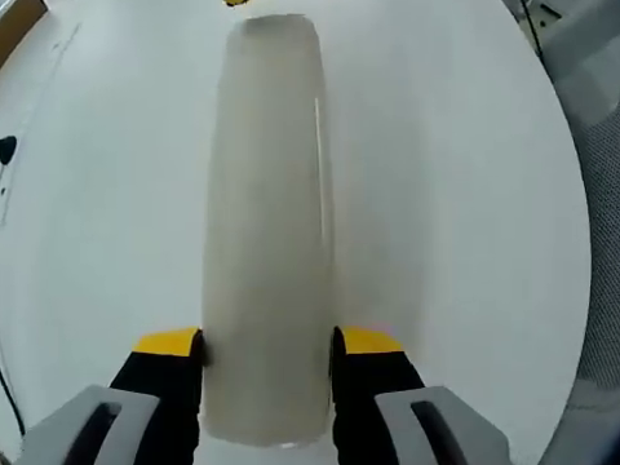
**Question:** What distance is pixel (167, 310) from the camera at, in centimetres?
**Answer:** Somewhere near 14.0 cm.

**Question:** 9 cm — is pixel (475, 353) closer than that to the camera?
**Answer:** no

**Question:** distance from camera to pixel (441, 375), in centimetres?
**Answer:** 13.2 cm, roughly.

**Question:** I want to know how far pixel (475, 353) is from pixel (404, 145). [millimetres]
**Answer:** I'd say 135 mm.

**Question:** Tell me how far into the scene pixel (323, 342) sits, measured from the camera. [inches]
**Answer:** 4.0 in or so.

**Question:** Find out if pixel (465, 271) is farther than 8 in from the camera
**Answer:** no

